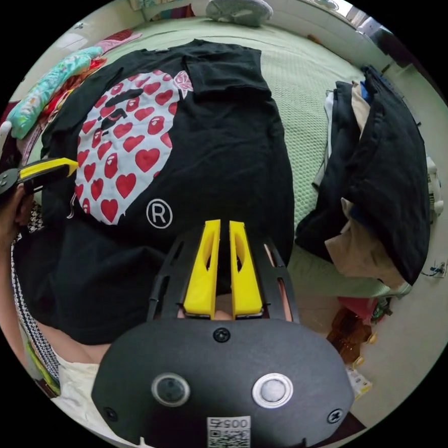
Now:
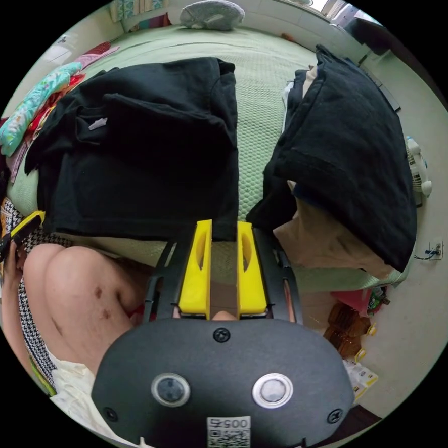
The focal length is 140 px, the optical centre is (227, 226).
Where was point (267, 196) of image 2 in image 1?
[323, 210]
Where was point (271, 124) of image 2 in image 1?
[317, 135]
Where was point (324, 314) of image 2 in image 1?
[329, 318]
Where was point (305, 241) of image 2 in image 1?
[352, 255]
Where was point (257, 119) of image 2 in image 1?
[304, 128]
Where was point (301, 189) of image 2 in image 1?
[358, 211]
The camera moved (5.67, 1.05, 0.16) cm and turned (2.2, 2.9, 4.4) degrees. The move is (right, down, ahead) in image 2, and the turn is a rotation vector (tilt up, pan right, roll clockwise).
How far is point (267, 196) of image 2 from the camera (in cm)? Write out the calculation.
Match in image 1: (323, 210)
Lens distortion: too large to triangulate
Estimated depth ~ 14.4 cm
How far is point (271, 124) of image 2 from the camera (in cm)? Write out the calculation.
Match in image 1: (317, 135)
Lens distortion: too large to triangulate
Estimated depth ~ 18.4 cm
